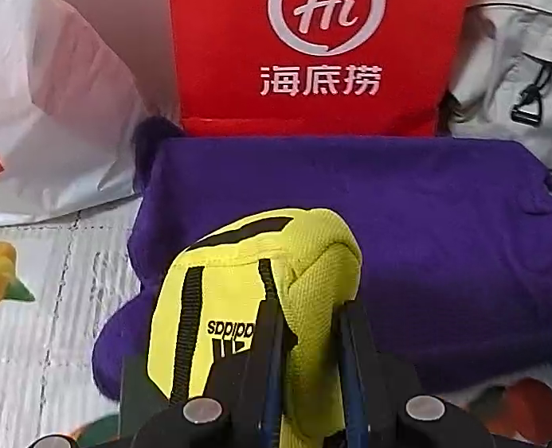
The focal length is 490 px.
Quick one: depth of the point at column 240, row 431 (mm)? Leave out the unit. 72
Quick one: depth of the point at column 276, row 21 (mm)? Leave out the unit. 337
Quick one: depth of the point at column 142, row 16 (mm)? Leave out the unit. 430
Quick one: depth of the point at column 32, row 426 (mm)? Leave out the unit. 271
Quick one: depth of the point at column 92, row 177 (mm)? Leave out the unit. 363
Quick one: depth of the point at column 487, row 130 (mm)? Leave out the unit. 435
